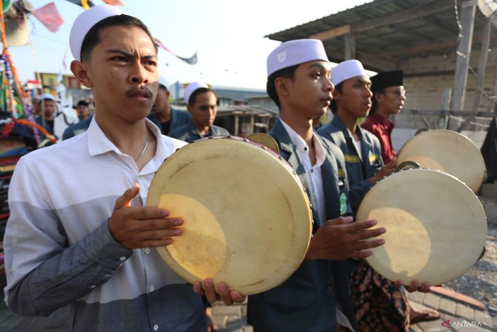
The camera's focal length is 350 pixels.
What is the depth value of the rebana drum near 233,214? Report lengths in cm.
Approx. 64.6 cm.
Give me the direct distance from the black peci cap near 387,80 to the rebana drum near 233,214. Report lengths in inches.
Approx. 52.4 in.
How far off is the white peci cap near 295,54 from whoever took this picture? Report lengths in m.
Approx. 1.002 m.
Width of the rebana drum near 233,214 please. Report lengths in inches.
Approx. 12.1 in.
